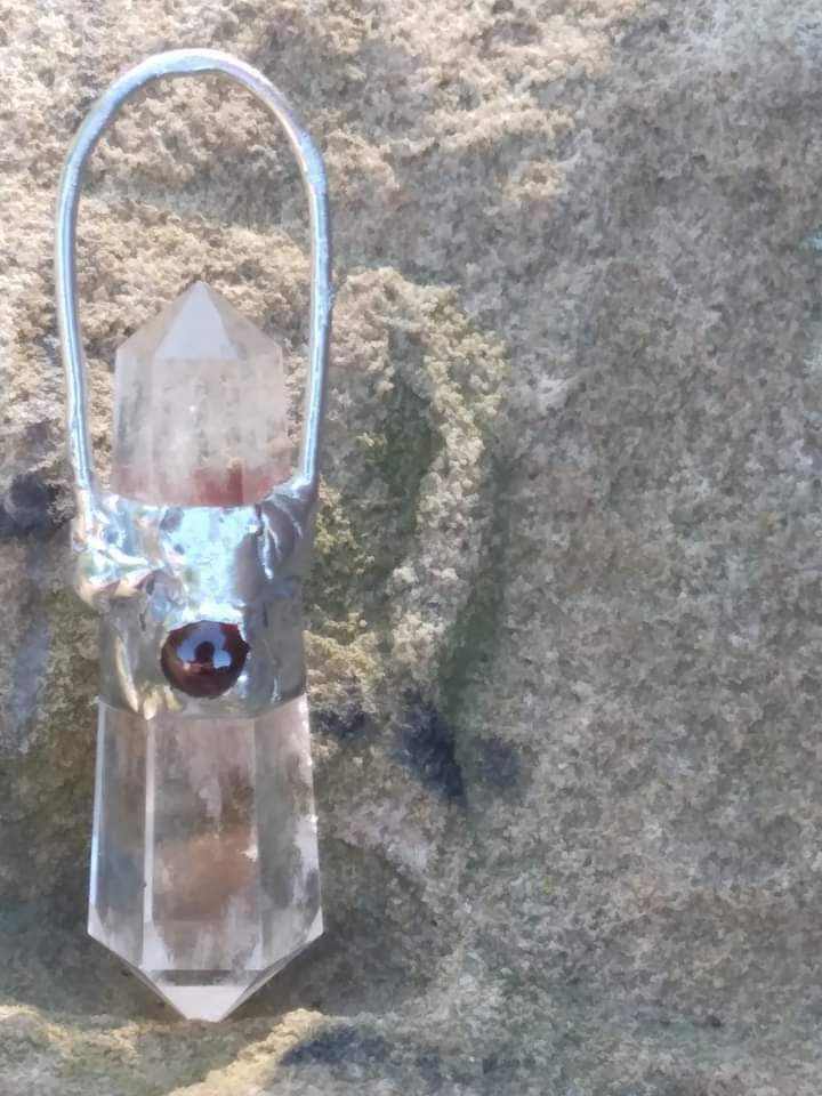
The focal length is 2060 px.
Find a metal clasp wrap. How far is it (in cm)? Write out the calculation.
Pixel: (196, 538)
Opposite edges: (187, 49), (196, 711)
Apparent size = √((196 - 187)² + (711 - 49)²) = 662 px
Physical size ≈ 4.9 cm
Depth = focal length × physical size / apparent size = 2060 × 4.9 / 662 = 15.2 cm
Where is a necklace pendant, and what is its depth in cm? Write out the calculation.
Pixel: (201, 619)
Opposite edges: (187, 50), (208, 1016)
Apparent size = √((208 - 187)² + (1016 - 50)²) = 966 px
Physical size ≈ 7.3 cm
Depth = focal length × physical size / apparent size = 2060 × 7.3 / 966 = 15.6 cm
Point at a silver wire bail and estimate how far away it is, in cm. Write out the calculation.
Pixel: (69, 258)
Opposite edges: (89, 522), (199, 49)
Apparent size = √((199 - 89)² + (522 - 49)²) = 486 px
Physical size ≈ 3.7 cm
Depth = focal length × physical size / apparent size = 2060 × 3.7 / 486 = 15.7 cm
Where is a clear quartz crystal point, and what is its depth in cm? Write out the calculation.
Pixel: (203, 774)
Opposite edges: (198, 283), (209, 1020)
Apparent size = √((209 - 198)² + (1020 - 283)²) = 737 px
Physical size ≈ 5.6 cm
Depth = focal length × physical size / apparent size = 2060 × 5.6 / 737 = 15.7 cm
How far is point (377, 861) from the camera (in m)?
0.167
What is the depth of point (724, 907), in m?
0.161
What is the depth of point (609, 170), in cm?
17.0
